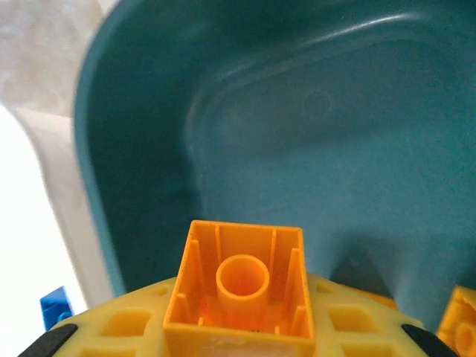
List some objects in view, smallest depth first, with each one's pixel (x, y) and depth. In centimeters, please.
- teal plastic bin: [351, 124]; 13.5 cm
- blue toy brick: [55, 306]; 17.1 cm

